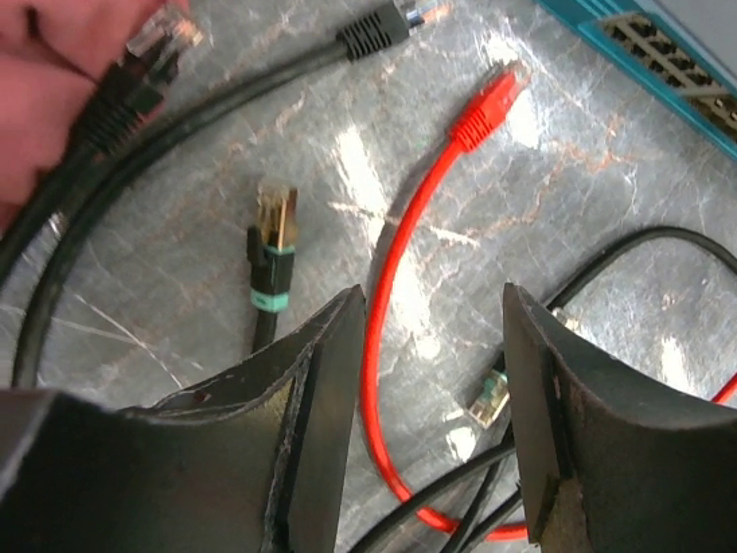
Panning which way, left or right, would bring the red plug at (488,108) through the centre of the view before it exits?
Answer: Right
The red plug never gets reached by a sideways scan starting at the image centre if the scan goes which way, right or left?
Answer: Left
